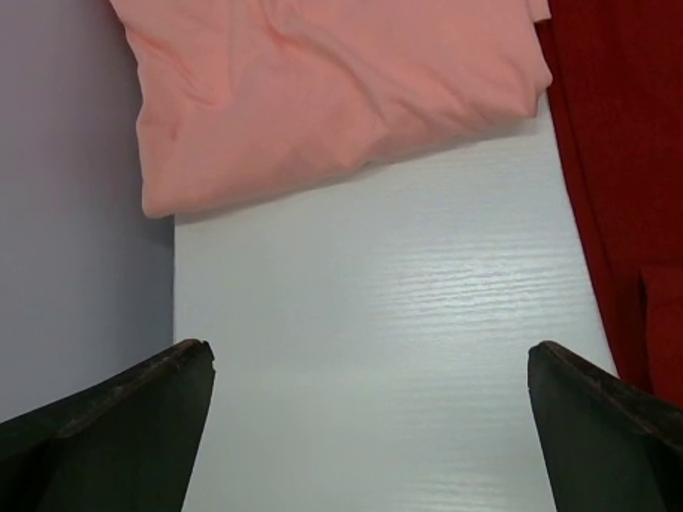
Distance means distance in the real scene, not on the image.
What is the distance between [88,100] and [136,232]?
0.266 feet

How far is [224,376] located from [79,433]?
26.4 centimetres

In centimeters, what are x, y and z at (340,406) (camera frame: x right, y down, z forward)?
(-0.1, 8.5, 32.5)

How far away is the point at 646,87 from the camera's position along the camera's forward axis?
0.298m

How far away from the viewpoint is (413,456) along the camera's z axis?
30.9 cm

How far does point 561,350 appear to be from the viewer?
0.411ft

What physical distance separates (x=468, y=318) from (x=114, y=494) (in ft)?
0.775

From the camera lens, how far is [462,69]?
29.6cm

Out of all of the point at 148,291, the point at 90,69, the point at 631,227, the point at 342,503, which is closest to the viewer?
the point at 631,227

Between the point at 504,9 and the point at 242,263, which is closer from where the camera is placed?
the point at 504,9

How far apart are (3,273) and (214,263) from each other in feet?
0.362

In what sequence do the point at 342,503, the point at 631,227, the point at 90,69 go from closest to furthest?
the point at 631,227 → the point at 342,503 → the point at 90,69

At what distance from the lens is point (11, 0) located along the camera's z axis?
1.015 ft

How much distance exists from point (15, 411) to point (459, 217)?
0.245 m

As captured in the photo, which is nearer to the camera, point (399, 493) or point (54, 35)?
point (399, 493)

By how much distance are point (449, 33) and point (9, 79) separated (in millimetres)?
220

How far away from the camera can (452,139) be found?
0.328 m

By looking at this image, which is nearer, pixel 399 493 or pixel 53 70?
pixel 399 493

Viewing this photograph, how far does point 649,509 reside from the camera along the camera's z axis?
0.074 metres

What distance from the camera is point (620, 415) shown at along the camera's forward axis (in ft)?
0.287

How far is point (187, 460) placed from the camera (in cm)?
13.5

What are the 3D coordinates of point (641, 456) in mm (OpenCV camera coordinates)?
(42, 28, 77)

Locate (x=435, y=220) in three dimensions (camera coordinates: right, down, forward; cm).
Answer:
(5.3, -2.0, 32.5)
